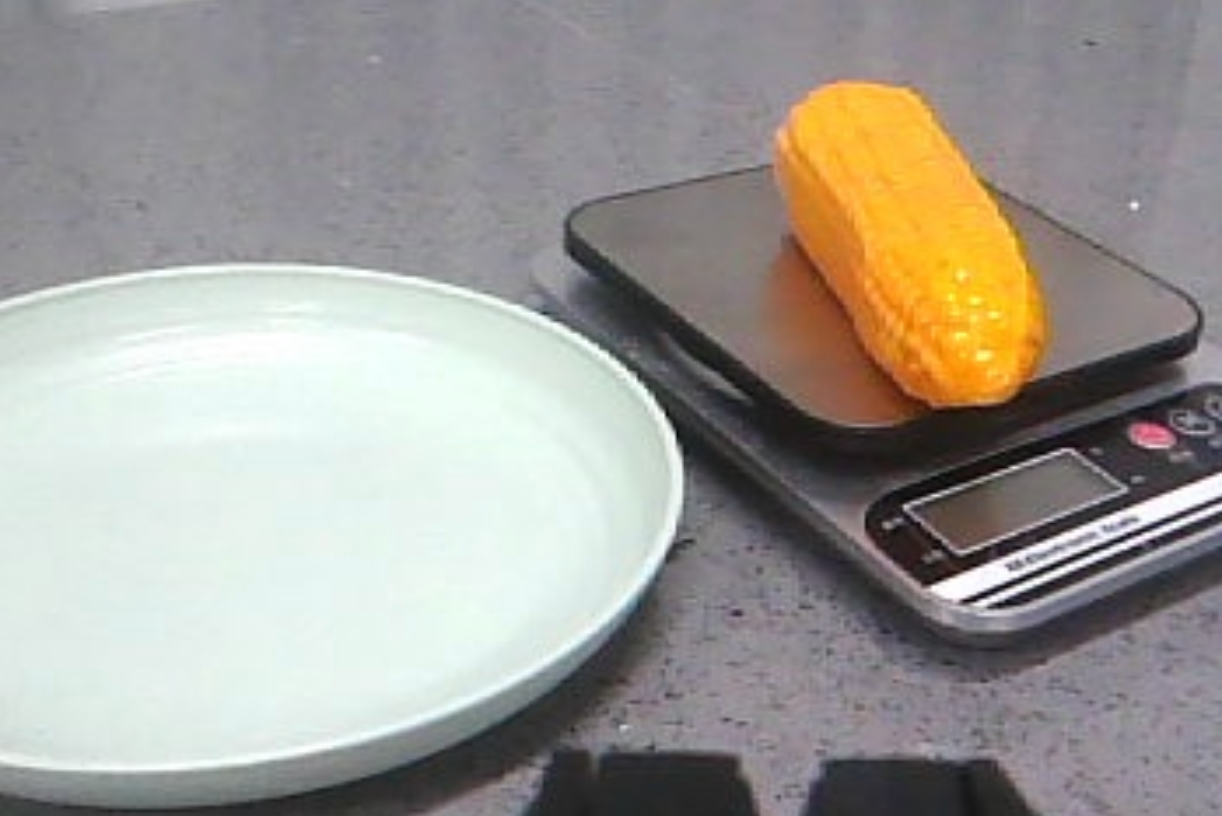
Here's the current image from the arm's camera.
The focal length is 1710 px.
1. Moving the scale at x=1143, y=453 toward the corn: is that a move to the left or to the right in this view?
left
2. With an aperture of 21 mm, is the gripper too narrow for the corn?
Yep.
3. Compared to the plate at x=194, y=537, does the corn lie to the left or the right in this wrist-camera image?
right
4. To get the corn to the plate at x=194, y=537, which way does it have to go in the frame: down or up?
down
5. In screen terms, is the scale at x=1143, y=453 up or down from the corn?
down
